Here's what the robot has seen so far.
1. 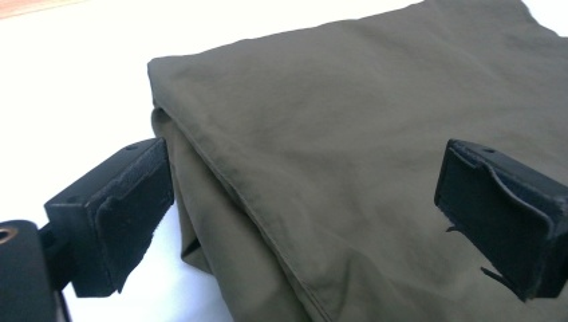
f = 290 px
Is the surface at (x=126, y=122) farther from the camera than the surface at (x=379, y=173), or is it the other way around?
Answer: The surface at (x=126, y=122).
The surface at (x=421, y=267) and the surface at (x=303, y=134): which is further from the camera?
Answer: The surface at (x=303, y=134).
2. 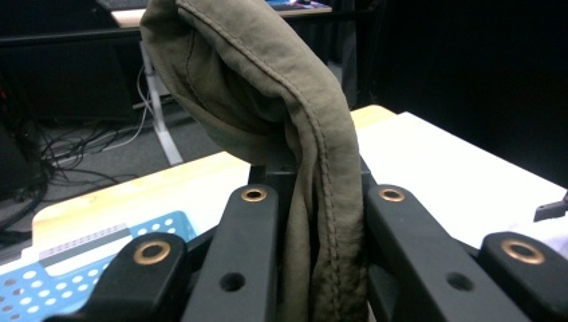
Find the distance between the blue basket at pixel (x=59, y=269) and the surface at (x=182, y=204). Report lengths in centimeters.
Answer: Approximately 18.7 centimeters.
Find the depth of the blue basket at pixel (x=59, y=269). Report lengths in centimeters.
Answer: Approximately 29.4 centimeters.
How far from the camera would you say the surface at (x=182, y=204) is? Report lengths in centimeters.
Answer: Approximately 46.4 centimeters.
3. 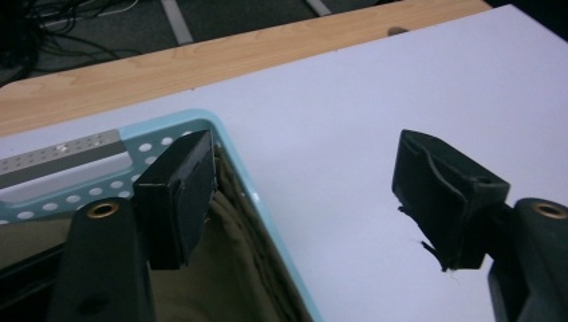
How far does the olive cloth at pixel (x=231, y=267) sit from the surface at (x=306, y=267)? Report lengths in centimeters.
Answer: Approximately 6.2 centimeters.
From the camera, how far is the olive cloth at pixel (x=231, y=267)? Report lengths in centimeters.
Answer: Approximately 22.7 centimeters.
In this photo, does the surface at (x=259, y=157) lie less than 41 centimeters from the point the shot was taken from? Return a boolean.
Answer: True
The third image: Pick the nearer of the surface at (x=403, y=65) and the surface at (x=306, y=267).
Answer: The surface at (x=306, y=267).
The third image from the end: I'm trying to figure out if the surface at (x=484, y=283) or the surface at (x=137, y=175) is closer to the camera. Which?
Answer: The surface at (x=137, y=175).
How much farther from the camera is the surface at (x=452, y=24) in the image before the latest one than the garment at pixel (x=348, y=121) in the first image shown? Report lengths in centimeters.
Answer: 96.4 centimeters.
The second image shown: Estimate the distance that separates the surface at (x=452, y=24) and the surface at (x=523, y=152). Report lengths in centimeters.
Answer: Approximately 54.2 centimeters.
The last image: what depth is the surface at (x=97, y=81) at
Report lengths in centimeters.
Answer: Approximately 34.5 centimeters.
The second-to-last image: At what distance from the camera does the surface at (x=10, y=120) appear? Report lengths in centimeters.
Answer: Approximately 130.5 centimeters.
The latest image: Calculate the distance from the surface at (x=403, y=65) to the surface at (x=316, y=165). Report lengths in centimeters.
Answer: Approximately 21.8 centimeters.
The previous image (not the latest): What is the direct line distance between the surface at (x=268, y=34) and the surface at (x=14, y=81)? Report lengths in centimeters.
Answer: Approximately 191.4 centimeters.
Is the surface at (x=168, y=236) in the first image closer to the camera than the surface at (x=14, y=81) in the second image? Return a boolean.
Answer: True
